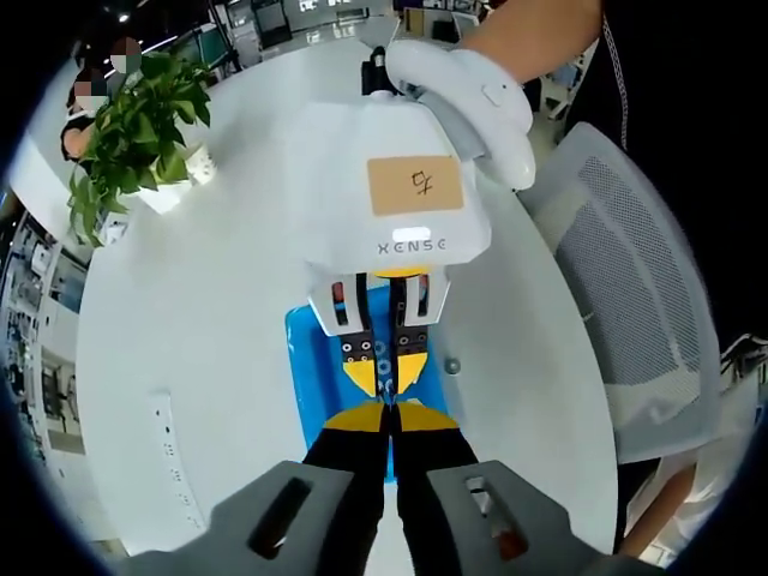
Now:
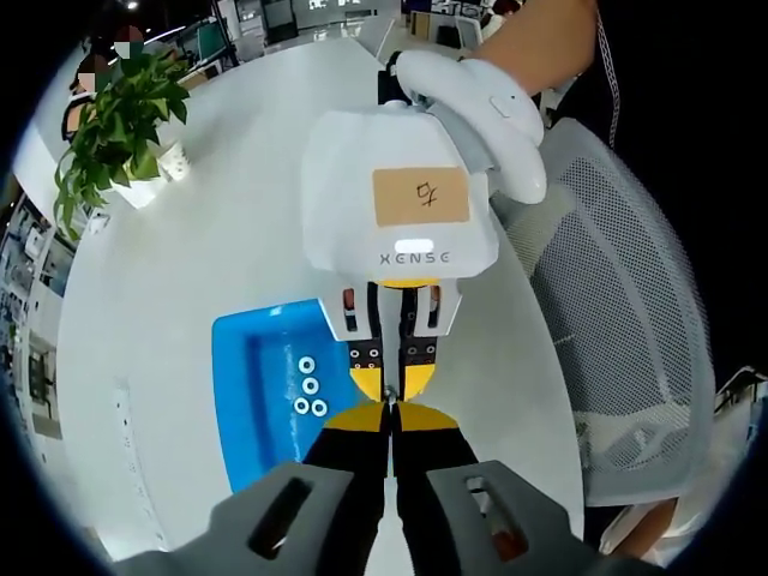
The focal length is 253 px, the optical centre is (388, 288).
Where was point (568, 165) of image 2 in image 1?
[582, 163]
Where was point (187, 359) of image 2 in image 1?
[240, 359]
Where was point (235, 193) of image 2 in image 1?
[272, 195]
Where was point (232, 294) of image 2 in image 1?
[286, 291]
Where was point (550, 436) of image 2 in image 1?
[585, 398]
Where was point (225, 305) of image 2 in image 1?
[279, 302]
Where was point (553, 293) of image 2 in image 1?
[576, 275]
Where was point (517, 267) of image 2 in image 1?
[543, 253]
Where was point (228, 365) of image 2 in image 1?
[298, 358]
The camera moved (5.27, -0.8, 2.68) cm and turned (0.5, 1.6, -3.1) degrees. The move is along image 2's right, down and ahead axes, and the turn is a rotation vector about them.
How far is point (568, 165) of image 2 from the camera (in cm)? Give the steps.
In image 1: (582, 163)
Lens distortion: too large to triangulate
Depth ≈ 21.0 cm
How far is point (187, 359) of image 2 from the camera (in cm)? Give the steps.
In image 1: (240, 359)
Lens distortion: too large to triangulate
Depth ≈ 22.1 cm
